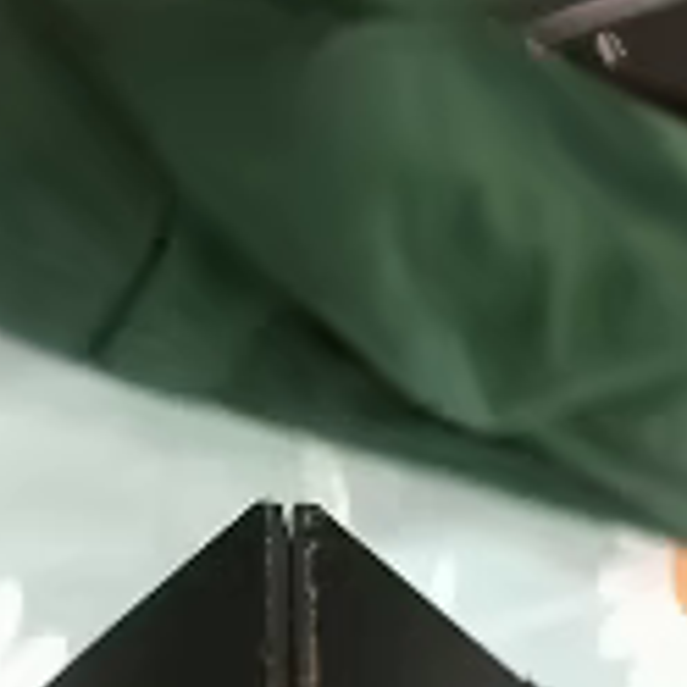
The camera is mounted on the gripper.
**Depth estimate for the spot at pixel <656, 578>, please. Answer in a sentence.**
The estimated depth of the spot at pixel <656, 578> from the camera is 46.6 cm.

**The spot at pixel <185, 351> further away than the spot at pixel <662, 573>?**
No

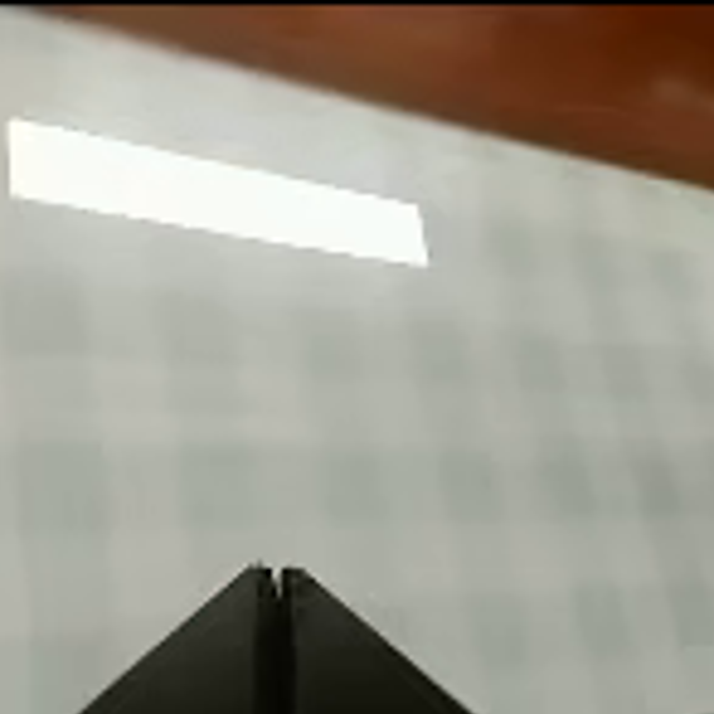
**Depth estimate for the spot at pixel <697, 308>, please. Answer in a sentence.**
The estimated depth of the spot at pixel <697, 308> from the camera is 81.0 cm.

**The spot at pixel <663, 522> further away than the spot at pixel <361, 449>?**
Yes

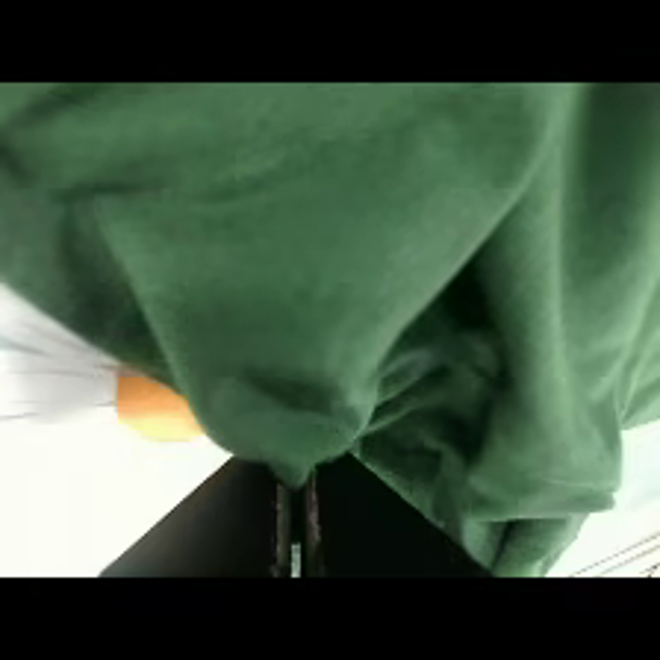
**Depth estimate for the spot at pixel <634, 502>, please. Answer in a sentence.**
The estimated depth of the spot at pixel <634, 502> from the camera is 41.6 cm.

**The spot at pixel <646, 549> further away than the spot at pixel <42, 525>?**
Yes

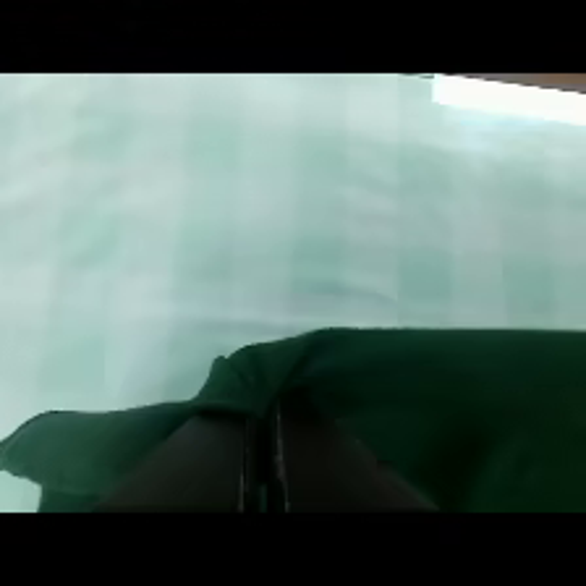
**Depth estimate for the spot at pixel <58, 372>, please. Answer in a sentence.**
The estimated depth of the spot at pixel <58, 372> from the camera is 39.4 cm.

